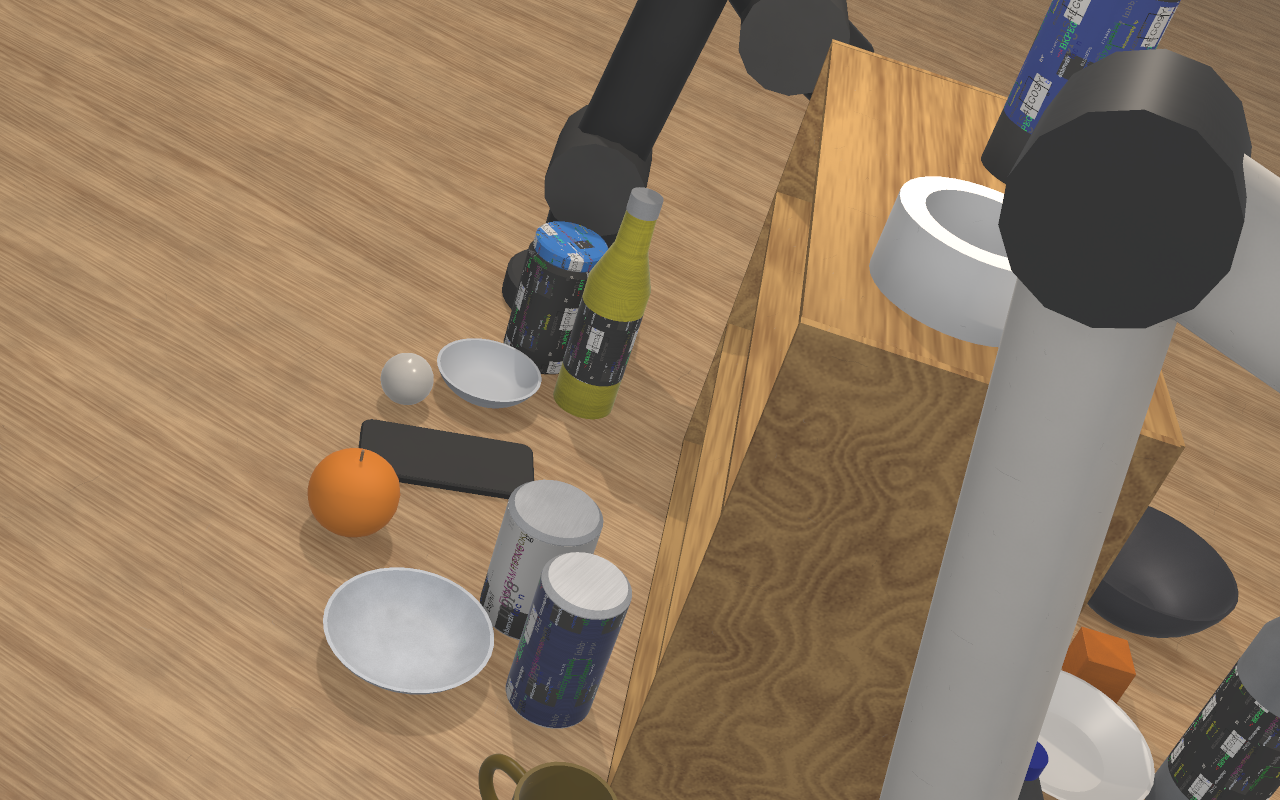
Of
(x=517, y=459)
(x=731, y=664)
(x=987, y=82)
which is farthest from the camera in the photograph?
(x=987, y=82)

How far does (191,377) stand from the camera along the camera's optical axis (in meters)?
1.244

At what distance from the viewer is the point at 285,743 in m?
0.957

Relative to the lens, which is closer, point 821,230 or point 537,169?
point 821,230

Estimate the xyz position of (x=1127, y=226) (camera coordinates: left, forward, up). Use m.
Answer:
(-0.158, 0.456, 0.056)

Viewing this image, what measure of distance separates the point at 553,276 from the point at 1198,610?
0.691 meters

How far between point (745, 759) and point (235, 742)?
0.342 m

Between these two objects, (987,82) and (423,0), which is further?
(987,82)

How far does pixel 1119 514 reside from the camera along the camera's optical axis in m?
0.779

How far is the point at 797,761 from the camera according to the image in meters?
0.918

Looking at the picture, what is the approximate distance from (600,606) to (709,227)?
87.9 centimetres

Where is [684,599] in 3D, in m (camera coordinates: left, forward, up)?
(-0.031, 0.967, -0.137)

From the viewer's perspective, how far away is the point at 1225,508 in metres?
1.561

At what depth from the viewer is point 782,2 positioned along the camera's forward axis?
4.070 ft

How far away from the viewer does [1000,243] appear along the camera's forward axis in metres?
0.840

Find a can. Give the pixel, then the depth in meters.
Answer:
(532, 543), 1.039 meters

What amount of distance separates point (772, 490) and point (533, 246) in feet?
1.998

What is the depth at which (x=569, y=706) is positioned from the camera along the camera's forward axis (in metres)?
1.017
